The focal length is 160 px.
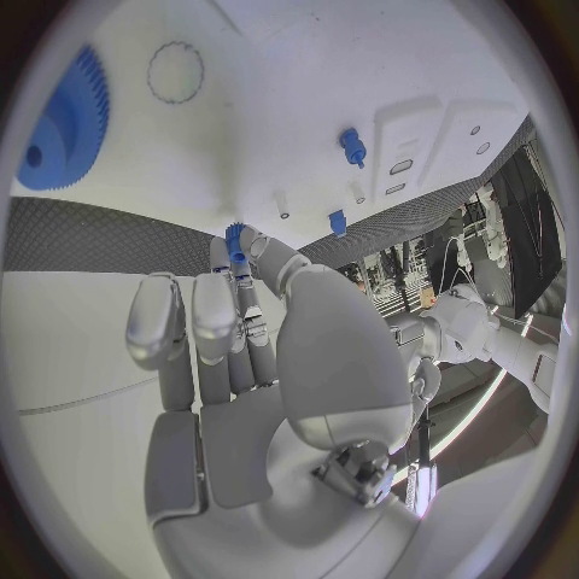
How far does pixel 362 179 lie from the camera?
0.441ft

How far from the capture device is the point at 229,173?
0.095 meters

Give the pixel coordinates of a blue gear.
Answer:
(66,124)

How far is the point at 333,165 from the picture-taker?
4.45 inches

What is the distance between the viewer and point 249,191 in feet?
0.388

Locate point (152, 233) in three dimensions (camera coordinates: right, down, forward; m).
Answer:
(-0.125, -0.043, 0.121)

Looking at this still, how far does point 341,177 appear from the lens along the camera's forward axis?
0.129 meters

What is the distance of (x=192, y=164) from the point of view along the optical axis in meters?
0.077

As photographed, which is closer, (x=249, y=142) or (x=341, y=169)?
(x=249, y=142)

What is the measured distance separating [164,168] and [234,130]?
45 millimetres

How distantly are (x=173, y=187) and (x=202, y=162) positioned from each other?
27mm

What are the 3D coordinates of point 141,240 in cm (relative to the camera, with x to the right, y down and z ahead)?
(-14.1, -3.9, 12.2)

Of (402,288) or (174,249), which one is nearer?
(174,249)

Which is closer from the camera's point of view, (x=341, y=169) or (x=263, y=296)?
(x=341, y=169)

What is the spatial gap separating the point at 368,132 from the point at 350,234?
22.1 centimetres

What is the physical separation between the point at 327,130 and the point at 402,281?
2.371ft

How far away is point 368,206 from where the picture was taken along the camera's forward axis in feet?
0.632

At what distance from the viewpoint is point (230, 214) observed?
0.139 metres
